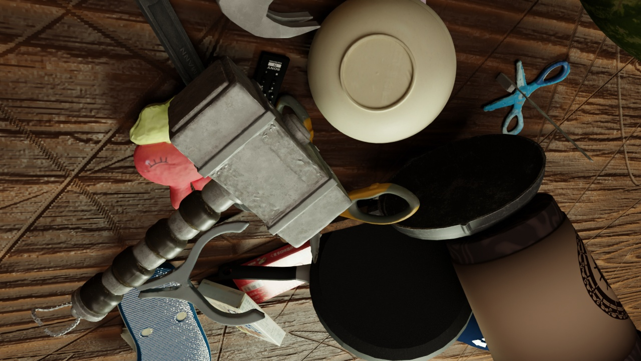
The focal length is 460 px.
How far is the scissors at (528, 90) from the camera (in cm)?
63.9
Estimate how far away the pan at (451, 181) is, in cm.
59.0
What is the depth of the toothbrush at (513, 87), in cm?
53.9
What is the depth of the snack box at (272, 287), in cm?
70.0
